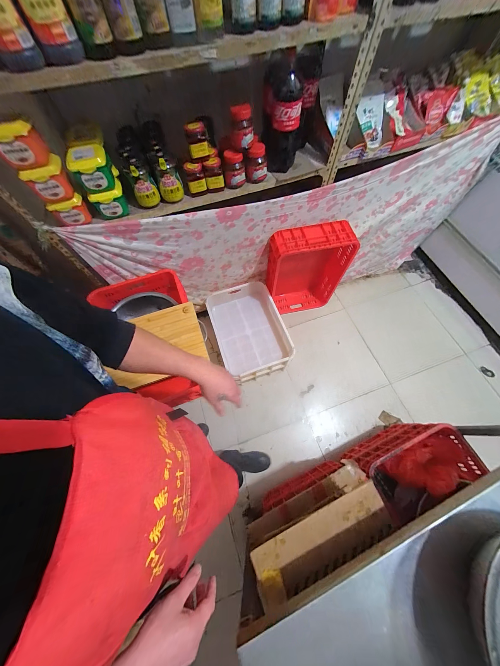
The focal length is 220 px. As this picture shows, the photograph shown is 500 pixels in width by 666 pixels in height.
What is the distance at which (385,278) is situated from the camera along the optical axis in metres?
1.710

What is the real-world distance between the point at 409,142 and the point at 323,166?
417 millimetres

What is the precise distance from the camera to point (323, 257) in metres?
1.248

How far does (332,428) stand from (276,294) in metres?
0.964

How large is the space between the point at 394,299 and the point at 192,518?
1.822 m

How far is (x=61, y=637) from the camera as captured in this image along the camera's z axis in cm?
16.5

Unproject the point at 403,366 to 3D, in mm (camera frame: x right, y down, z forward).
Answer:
(1034, 223, 1473)

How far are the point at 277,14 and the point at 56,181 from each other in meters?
0.759

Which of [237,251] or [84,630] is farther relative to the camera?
[237,251]

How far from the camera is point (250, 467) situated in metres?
1.166

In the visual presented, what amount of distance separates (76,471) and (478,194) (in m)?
2.170

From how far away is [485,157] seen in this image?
46.19 inches

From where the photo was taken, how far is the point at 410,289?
5.477ft

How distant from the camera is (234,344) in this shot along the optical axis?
1381 millimetres

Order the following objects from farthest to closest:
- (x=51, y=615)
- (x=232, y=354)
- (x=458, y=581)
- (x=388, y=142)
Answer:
(x=232, y=354) > (x=388, y=142) > (x=458, y=581) > (x=51, y=615)

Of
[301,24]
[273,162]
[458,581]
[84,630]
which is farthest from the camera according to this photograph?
[273,162]

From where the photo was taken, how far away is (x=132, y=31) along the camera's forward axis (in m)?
0.483

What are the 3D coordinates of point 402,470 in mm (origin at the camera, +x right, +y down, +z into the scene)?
(628, 567, 900)

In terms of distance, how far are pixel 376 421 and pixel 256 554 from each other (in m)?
1.023

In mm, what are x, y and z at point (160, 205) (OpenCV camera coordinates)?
(-347, -491, 840)

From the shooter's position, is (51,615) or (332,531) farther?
(332,531)

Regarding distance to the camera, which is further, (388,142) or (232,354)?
(232,354)

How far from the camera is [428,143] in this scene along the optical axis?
1013 mm
